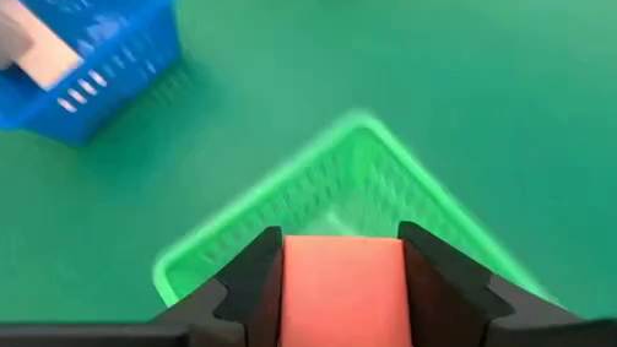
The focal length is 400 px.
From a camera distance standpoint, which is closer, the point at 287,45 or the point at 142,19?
the point at 142,19

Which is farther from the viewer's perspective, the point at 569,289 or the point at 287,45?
the point at 287,45

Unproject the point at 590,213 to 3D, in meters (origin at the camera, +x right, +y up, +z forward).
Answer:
(0.151, -0.022, 0.217)

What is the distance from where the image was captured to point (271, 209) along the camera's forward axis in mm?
177

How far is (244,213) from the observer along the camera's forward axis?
16.5 centimetres

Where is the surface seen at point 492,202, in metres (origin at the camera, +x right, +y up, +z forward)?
(0.100, -0.016, 0.219)

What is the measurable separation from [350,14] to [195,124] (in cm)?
12.6

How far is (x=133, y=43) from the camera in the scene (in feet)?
0.666

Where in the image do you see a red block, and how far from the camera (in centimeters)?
(342, 301), 9.0 centimeters

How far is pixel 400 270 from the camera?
91 millimetres

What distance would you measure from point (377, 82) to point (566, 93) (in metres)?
0.113

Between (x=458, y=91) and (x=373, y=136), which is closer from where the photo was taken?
(x=373, y=136)

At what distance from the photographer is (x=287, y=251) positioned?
9.4cm

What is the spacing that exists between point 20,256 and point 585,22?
369 mm

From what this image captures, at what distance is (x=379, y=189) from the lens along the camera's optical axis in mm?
186

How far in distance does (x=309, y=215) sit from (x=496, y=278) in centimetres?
13.3

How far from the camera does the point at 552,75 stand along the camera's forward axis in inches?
9.73

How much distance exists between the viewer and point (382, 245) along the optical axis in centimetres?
9.6
